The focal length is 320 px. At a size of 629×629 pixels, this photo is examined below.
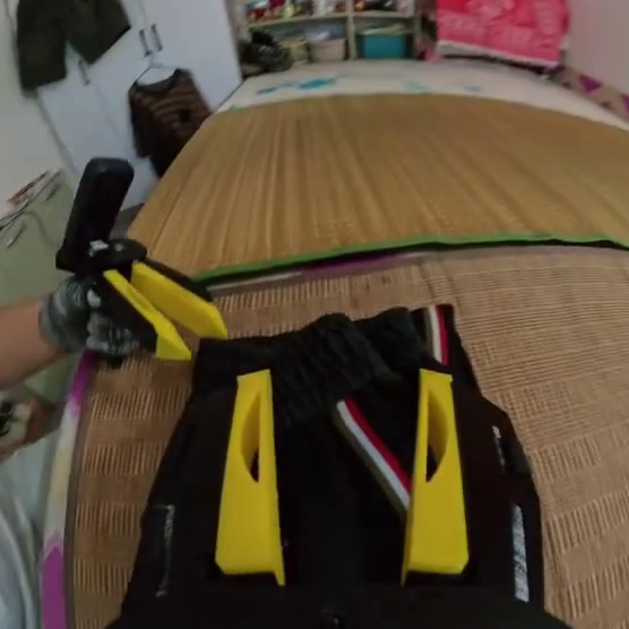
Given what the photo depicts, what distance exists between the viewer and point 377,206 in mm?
454

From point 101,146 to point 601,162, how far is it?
2.581 m

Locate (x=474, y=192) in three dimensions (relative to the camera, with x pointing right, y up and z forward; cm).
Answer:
(24.8, 20.4, 46.1)

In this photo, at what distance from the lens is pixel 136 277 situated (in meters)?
0.286

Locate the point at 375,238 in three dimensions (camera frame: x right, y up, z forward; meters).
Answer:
(0.076, 0.099, 0.405)

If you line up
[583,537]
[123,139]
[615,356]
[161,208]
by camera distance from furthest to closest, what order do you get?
[123,139] → [161,208] → [615,356] → [583,537]

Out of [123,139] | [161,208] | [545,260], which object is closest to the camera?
[545,260]

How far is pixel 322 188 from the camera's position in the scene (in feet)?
1.667

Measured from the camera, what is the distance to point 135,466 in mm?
259

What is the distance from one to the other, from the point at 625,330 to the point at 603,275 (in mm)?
96

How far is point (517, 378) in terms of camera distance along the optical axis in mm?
256

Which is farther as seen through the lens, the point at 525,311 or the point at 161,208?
the point at 161,208

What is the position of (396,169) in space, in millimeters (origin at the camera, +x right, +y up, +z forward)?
(137, 260, 532)

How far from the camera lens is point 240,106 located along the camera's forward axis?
1043 mm

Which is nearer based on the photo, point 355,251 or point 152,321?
point 152,321

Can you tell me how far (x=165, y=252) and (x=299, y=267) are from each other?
220 millimetres

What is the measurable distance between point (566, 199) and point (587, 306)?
271 millimetres

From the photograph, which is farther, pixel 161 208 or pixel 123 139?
pixel 123 139

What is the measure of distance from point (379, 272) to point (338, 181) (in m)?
0.234

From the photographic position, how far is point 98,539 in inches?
8.50

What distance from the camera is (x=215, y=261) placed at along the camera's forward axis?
422 mm

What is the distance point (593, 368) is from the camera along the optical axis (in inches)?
9.73

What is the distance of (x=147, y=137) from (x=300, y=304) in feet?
7.036
